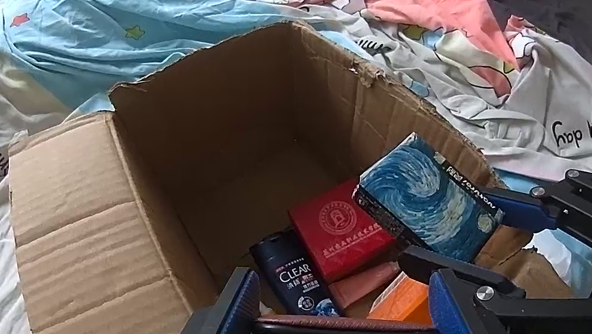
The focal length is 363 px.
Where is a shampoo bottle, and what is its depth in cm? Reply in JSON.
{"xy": [297, 274], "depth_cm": 28.0}
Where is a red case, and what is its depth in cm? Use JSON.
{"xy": [341, 230], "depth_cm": 29.7}
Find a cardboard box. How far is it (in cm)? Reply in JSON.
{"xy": [134, 192], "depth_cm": 17.3}
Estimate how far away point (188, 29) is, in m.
0.454
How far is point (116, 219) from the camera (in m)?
0.159
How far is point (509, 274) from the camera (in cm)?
17.9
